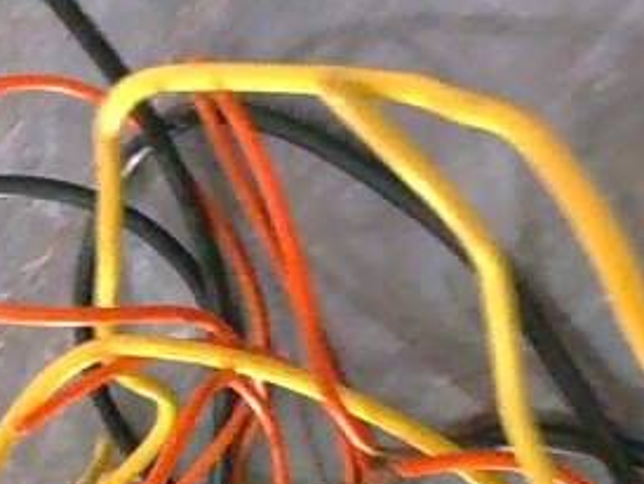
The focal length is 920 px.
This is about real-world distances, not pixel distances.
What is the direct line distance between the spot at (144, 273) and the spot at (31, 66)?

~1.4 inches.

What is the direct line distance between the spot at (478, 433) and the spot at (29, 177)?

~3.4 inches.

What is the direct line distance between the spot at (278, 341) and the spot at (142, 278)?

~1.1 inches.

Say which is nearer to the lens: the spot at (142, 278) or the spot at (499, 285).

The spot at (499, 285).

